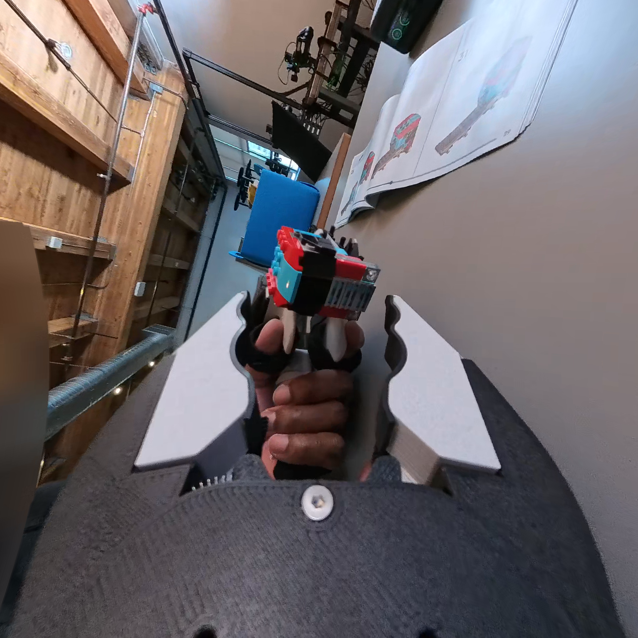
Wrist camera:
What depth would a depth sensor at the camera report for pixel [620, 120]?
The depth is 9.5 centimetres.
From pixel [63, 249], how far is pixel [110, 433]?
The distance is about 431.9 centimetres.
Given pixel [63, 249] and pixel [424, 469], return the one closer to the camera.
Pixel [424, 469] is in front.
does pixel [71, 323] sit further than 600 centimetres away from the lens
no
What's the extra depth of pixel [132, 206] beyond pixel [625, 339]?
Just about 412.4 centimetres.
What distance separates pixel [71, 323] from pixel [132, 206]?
About 195.7 centimetres, straight-line.
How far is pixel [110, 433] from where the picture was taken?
Maybe 6.5 centimetres.
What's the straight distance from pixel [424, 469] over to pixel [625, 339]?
Roughly 7.2 centimetres.
